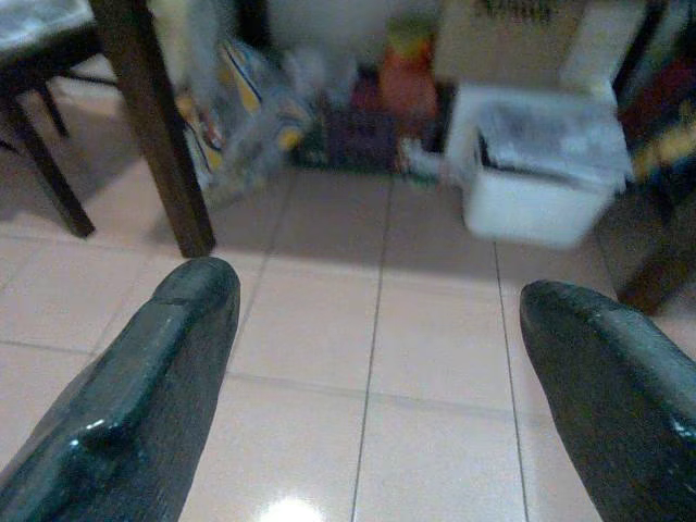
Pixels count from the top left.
the spot at pixel (210, 51) z distance from camera ... 43.4 inches
the spot at pixel (79, 212) z distance from camera ... 40.7 inches
the spot at pixel (501, 444) z distance from camera ... 31.4 inches
the spot at pixel (247, 157) z distance from camera ... 43.6 inches
the spot at pixel (240, 486) z distance from camera ... 29.2 inches
the spot at pixel (592, 314) z distance from camera ... 3.1 inches
camera depth of the spot at pixel (266, 107) ... 40.6 inches
